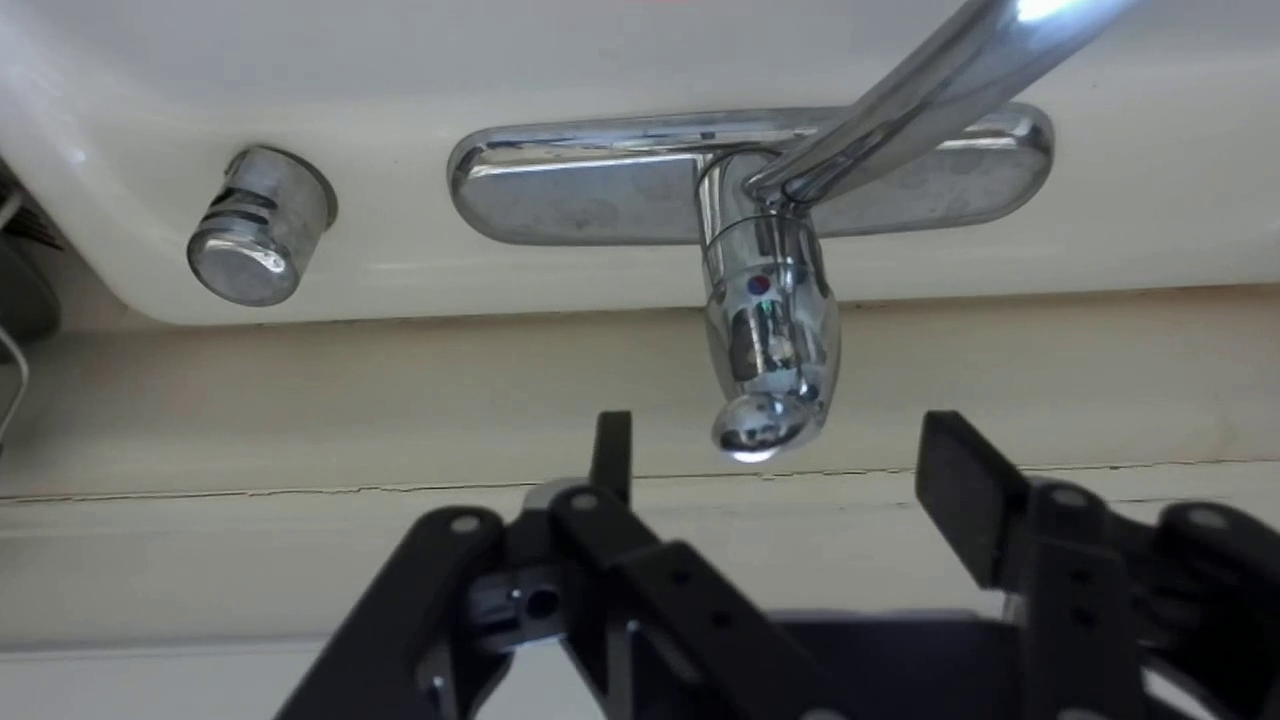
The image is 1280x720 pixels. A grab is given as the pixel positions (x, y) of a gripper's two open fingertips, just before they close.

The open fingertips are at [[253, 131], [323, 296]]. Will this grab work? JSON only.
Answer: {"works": true}

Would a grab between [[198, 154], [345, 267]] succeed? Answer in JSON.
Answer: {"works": true}

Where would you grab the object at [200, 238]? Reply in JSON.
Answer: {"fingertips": [[188, 179], [341, 261]]}

